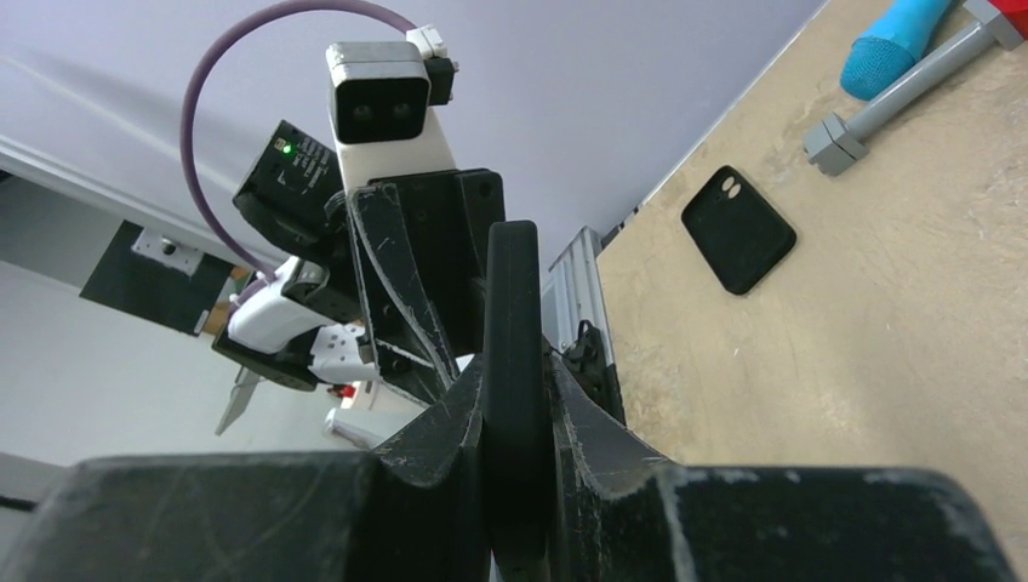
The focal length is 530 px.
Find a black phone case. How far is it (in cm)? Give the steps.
Location: (743, 235)
Edges: (705, 258), (765, 200)
Apparent span = √((765 - 705)² + (258 - 200)²) = 83 px
True span ≈ 7.6 cm
Depth = focal length · true span / apparent span = 530 · 7.6 / 83 = 48.5 cm
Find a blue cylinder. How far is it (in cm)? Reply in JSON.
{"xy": [890, 45], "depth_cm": 38.2}
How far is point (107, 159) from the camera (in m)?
0.853
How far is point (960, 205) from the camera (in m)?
0.332
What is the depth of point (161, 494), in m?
0.035
